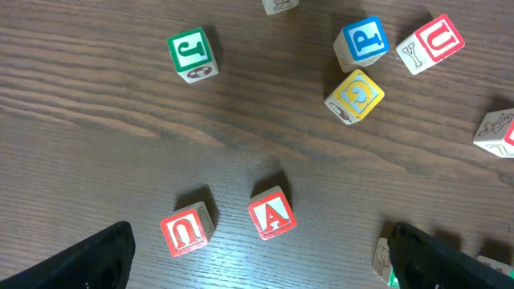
Input: How much more forward travel do the fingers need to be level with the block seen at column 436, row 40?
Options: 0.15 m | 0.07 m
Output: 0.15 m
Input: How much more forward travel do the fingers need to be level with the wooden cube seen at column 188, row 227?
Options: 0.05 m | 0.08 m
Output: 0.08 m
Input: Must the end effector translate rightward to align with the block seen at column 436, row 40?
Options: Yes | No
Output: Yes
